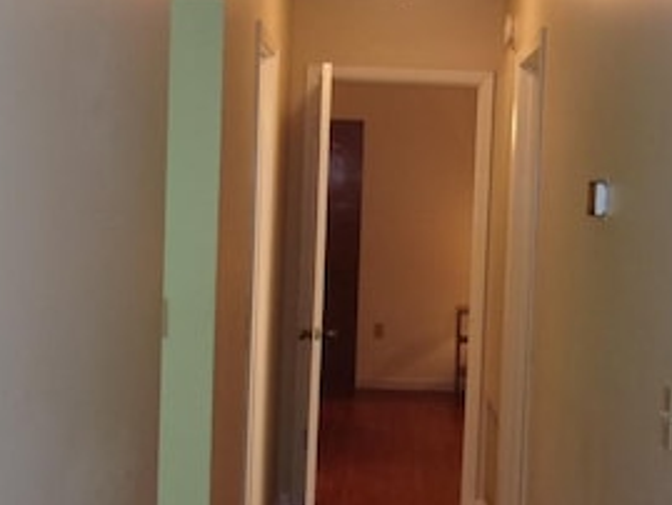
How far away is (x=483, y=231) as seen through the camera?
4.80m

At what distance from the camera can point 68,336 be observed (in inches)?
66.5

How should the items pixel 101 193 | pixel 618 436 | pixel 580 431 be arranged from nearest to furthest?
pixel 101 193
pixel 618 436
pixel 580 431

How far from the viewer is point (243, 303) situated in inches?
139

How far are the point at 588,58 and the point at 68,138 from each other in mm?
1495

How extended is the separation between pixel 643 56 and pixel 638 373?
61 cm

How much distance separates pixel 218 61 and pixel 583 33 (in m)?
0.95

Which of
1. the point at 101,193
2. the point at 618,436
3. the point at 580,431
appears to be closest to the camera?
the point at 101,193

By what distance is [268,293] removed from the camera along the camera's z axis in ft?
14.1

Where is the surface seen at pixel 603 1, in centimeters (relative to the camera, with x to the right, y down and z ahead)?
(62, -58, 252)

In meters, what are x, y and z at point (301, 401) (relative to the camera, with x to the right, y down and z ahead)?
(-0.15, 0.66, 4.93)

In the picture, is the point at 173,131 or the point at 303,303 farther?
the point at 303,303

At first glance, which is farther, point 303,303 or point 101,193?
point 303,303

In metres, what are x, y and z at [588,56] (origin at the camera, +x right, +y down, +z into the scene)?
(0.62, -0.49, 2.69)

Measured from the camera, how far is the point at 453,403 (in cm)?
749

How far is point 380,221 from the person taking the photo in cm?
789

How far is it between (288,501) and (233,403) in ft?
5.66

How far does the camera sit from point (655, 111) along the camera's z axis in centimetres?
199

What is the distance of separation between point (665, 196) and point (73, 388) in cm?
105

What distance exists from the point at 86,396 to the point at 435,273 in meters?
6.21

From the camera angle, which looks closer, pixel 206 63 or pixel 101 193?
pixel 101 193

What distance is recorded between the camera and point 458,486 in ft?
17.6

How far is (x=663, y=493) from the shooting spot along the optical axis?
189 centimetres
